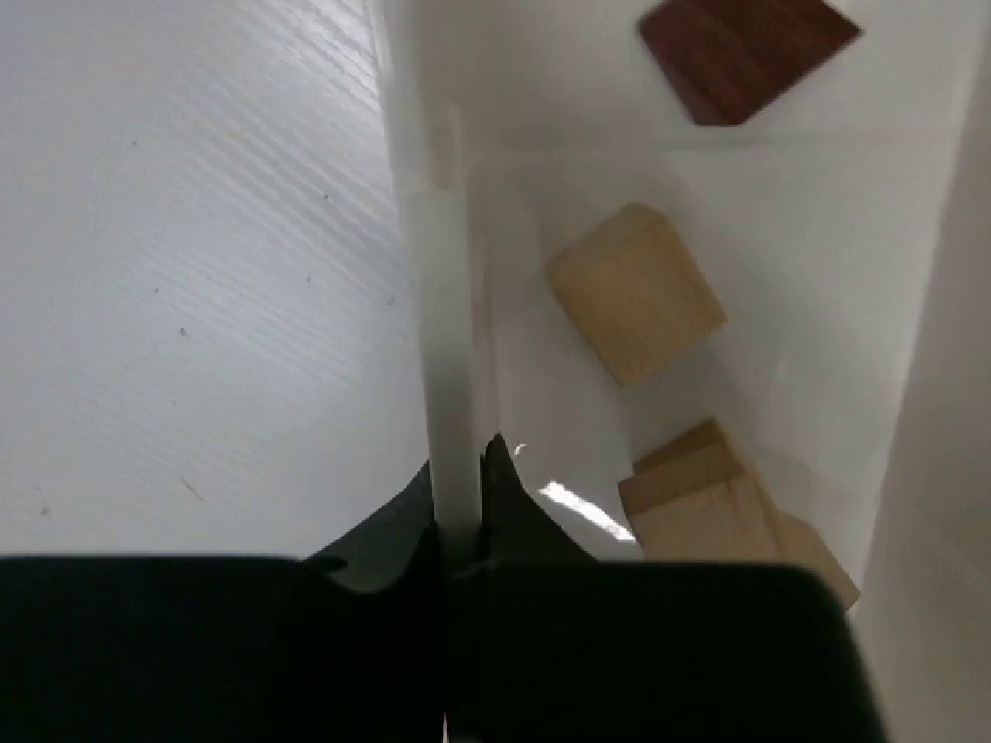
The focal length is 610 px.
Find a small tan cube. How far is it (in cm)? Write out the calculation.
Location: (627, 282)
Endpoints: (593, 231), (678, 353)
Span in pixels = sqrt((678 - 593)^2 + (353 - 231)^2) = 149 px
True span: about 4.0 cm
Depth = focal length * true span / span in pixels = 610 * 4.0 / 149 = 16.4 cm
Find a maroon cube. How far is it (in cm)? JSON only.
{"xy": [731, 54], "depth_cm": 13.9}
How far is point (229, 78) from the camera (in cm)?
15.7
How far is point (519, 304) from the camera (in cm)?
17.8
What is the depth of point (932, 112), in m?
0.158
